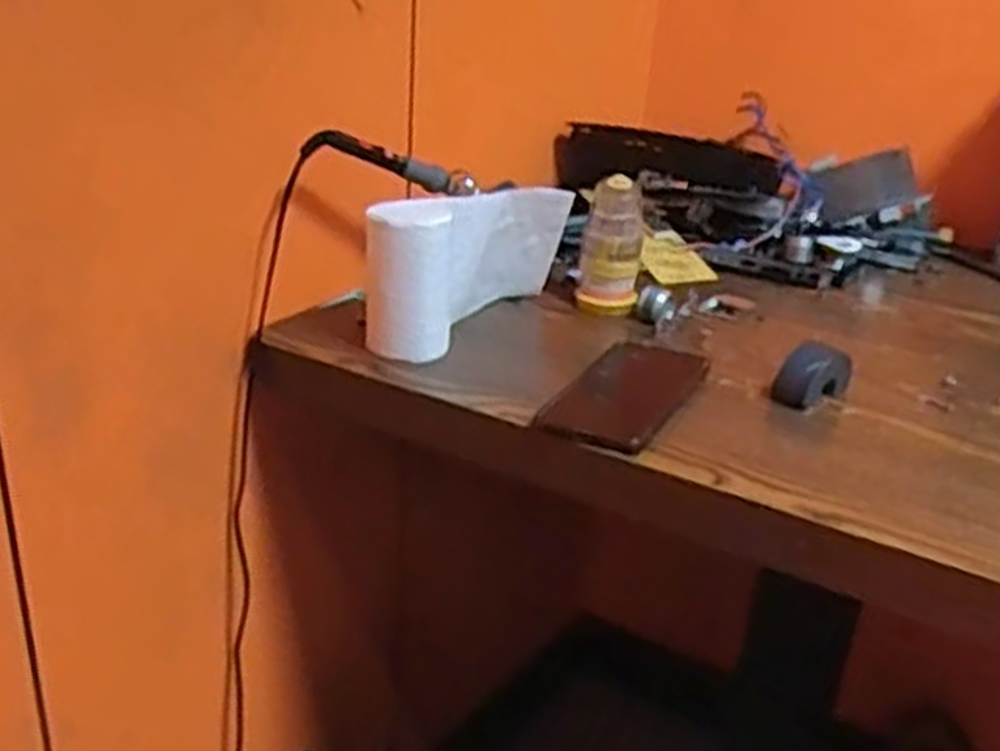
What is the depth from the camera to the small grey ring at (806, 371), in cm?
72.9
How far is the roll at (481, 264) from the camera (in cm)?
79.4
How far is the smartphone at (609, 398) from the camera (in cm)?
73.1
